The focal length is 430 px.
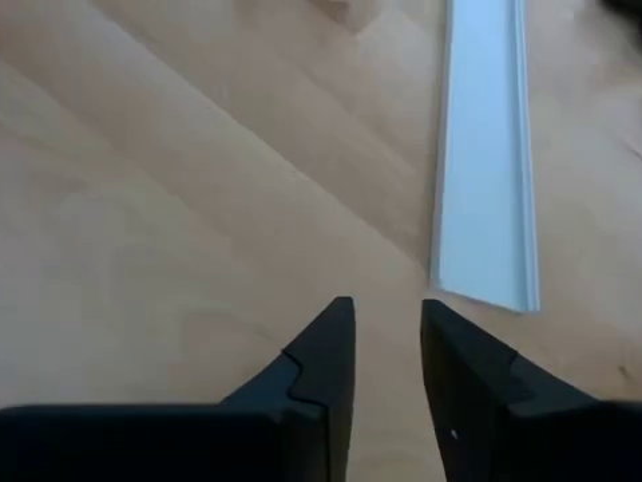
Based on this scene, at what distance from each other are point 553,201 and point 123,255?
211mm

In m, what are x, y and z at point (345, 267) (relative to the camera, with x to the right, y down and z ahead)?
(0.010, 0.011, 0.176)

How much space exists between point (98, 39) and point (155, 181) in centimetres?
6.9

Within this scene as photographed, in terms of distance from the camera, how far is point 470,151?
0.224m

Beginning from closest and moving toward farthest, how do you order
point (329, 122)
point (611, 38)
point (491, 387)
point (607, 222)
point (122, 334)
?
point (491, 387)
point (122, 334)
point (329, 122)
point (607, 222)
point (611, 38)

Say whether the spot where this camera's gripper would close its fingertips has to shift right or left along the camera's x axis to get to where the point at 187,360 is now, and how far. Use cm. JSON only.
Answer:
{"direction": "left", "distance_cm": 5.9}

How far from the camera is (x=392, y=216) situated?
0.635 ft

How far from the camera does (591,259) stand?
22.4cm

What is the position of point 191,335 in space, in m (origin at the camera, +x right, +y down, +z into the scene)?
(-0.043, 0.032, 0.147)

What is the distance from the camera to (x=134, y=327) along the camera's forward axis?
14.3 cm

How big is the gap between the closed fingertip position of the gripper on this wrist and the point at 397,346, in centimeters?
6.7

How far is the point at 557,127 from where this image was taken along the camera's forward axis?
0.847 ft

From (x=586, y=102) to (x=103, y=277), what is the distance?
30.1 centimetres

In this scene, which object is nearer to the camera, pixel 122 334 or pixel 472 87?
pixel 122 334

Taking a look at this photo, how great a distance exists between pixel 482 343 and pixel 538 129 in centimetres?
22.0

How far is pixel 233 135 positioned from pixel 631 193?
0.789ft

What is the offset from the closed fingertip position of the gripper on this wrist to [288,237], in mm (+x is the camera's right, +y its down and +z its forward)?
(-28, -20, 64)

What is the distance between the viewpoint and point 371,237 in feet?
0.608

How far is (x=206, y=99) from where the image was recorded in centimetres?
18.6

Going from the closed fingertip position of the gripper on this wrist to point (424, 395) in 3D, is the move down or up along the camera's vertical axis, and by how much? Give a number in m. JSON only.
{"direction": "down", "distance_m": 0.041}

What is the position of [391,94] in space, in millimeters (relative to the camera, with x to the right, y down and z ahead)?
(36, -76, 223)

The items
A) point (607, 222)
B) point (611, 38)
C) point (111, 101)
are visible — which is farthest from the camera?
point (611, 38)

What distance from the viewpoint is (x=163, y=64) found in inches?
7.33

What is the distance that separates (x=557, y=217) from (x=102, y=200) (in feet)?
0.708

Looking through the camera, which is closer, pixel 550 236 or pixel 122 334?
pixel 122 334

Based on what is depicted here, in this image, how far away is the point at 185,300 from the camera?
0.495 ft

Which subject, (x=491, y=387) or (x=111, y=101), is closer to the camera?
(x=491, y=387)
